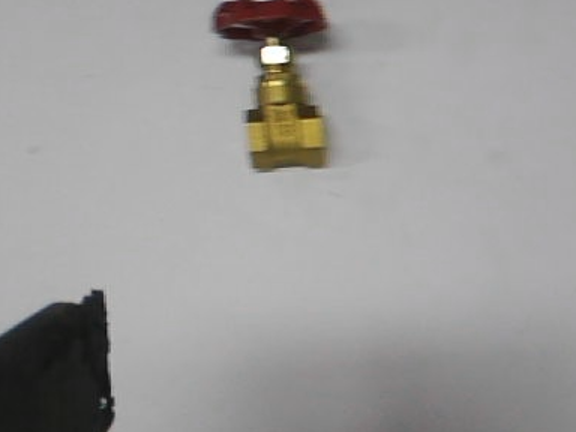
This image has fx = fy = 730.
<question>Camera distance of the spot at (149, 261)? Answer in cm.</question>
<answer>33.3 cm</answer>
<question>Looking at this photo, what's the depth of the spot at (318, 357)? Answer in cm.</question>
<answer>32.1 cm</answer>
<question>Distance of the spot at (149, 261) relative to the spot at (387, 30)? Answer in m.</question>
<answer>0.155 m</answer>
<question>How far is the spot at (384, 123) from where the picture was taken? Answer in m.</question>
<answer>0.341 m</answer>
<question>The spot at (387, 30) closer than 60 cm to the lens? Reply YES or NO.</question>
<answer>YES</answer>
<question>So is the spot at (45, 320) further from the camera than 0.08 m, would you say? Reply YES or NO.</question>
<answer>YES</answer>
